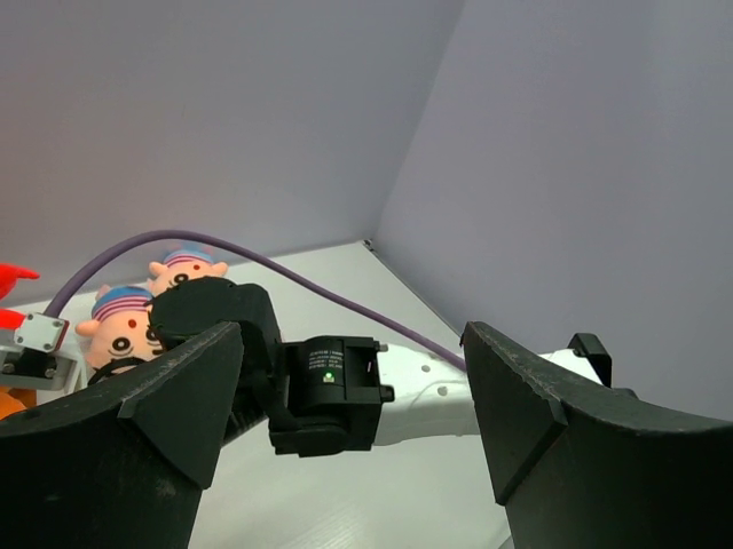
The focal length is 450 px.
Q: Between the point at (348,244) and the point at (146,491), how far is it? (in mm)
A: 1069 millimeters
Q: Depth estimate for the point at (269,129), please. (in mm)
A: 785 millimeters
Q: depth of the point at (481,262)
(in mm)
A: 984 millimeters
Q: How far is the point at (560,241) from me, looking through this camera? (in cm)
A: 84.3 centimeters
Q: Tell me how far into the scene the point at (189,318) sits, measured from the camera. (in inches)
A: 10.5 inches
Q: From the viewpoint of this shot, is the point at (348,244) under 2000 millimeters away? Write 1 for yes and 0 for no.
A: 1
